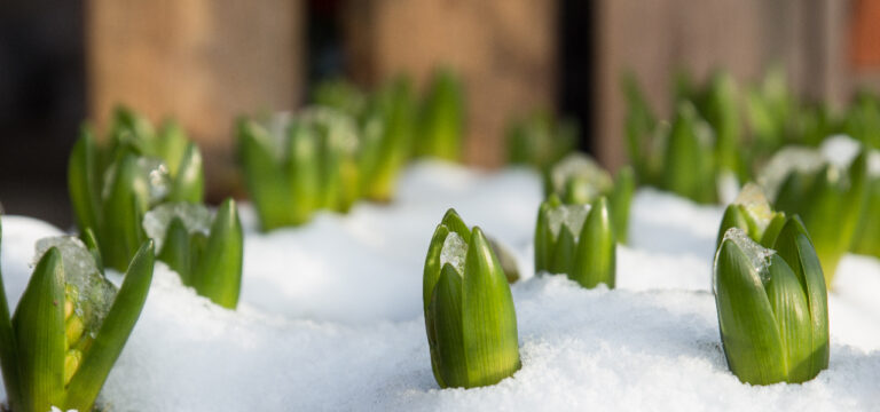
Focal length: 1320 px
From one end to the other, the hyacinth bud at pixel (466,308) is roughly 4.7 cm.
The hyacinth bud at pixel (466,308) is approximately 2.3 cm in width.
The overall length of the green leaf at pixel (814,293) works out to 4.2 cm.
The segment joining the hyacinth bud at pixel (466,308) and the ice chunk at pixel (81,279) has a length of 11.1 cm.
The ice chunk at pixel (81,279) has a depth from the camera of 36.9 cm.
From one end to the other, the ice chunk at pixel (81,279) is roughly 2.7 cm.
